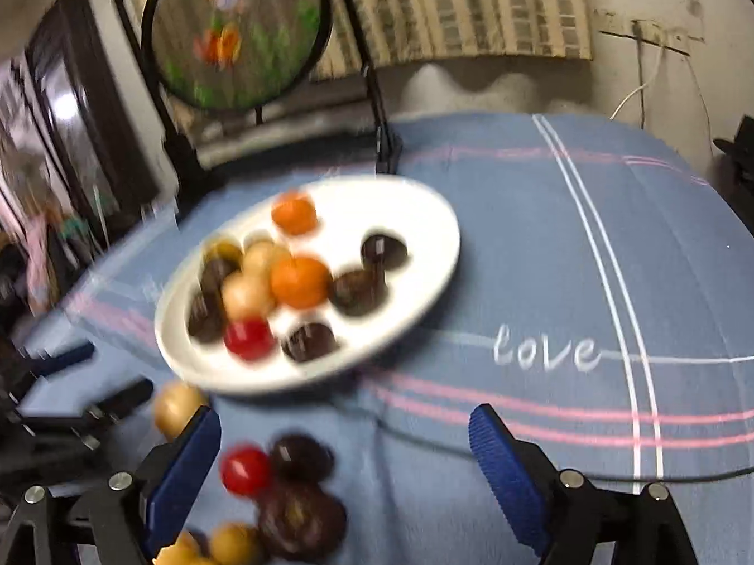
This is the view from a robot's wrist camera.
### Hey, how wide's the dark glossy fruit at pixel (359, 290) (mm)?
Approximately 39mm.

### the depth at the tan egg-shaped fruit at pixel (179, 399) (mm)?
Approximately 201mm.

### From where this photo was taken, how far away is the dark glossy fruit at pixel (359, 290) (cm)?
Approximately 22.0cm.

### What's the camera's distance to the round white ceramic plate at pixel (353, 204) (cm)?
Approximately 33.1cm.

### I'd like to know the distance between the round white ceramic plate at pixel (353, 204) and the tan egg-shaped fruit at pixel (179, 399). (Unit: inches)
Approximately 9.5in.

